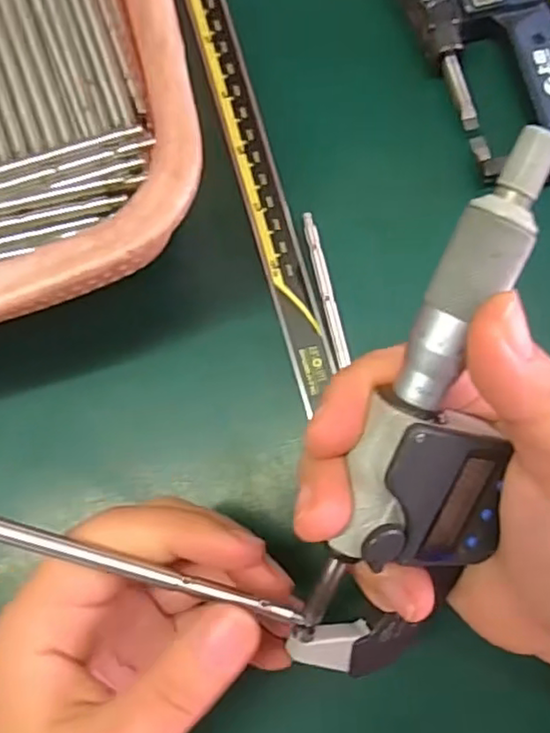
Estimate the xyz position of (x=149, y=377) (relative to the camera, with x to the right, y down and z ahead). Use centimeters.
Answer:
(-4.9, 0.8, 28.0)

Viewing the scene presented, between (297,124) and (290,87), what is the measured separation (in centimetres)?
1.7

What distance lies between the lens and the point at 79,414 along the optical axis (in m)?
0.281

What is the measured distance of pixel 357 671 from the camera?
19.1 centimetres

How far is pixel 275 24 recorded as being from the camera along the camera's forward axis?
302mm

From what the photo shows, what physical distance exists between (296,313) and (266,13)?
0.450 feet

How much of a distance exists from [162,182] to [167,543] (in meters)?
0.108

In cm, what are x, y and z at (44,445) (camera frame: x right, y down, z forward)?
(-9.2, 3.7, 28.0)

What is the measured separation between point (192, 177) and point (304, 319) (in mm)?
77

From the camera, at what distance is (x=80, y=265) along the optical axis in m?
0.203

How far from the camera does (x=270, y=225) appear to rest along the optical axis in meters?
0.275

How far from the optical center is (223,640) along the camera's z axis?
0.164 m

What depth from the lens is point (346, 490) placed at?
160mm

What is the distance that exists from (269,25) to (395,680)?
0.958 feet

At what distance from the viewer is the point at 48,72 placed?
0.284 m

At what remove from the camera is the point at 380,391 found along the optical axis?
0.522 ft

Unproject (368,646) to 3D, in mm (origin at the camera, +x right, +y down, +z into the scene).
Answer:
(31, 91, 189)
